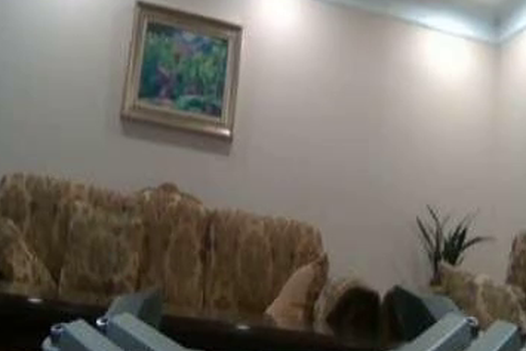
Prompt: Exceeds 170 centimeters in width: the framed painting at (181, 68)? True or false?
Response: False

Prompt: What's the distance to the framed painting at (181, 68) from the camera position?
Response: 3365 millimeters

